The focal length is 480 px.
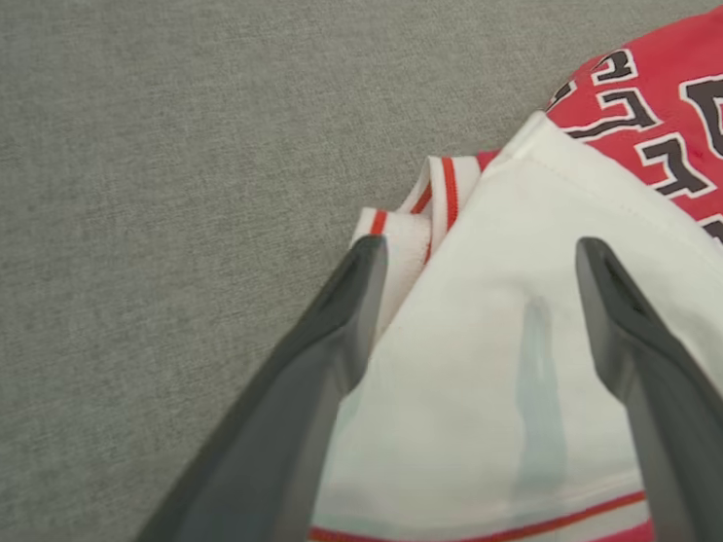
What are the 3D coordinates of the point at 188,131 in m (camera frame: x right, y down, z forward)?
(-0.063, -0.052, 0.187)

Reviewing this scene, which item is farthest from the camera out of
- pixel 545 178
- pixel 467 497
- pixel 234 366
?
pixel 234 366

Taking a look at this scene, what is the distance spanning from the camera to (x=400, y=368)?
113mm

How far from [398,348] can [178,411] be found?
0.074m

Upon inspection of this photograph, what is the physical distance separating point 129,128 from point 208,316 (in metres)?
0.079

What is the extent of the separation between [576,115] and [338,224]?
9.4 cm

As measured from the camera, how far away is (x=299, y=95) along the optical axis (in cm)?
19.6

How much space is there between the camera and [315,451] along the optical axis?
0.075 m

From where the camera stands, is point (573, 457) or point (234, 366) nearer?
point (573, 457)

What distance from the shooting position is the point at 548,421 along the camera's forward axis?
0.112 metres

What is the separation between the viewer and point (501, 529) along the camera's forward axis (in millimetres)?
108

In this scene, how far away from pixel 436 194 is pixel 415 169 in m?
0.047

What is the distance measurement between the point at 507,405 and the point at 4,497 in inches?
5.22

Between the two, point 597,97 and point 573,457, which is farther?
point 597,97

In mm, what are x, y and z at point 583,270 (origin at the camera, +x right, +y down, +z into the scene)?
(46, 0, 93)

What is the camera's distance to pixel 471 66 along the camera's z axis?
0.210 meters

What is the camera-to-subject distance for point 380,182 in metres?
0.182

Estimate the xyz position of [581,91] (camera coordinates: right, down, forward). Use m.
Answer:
(0.082, -0.068, 0.162)

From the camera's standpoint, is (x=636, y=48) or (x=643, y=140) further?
(x=636, y=48)

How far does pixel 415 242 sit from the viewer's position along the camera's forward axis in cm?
13.9

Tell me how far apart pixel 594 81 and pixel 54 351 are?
20.1 centimetres

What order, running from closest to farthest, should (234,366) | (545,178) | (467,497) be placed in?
(467,497) < (545,178) < (234,366)

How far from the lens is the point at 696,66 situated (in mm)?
171
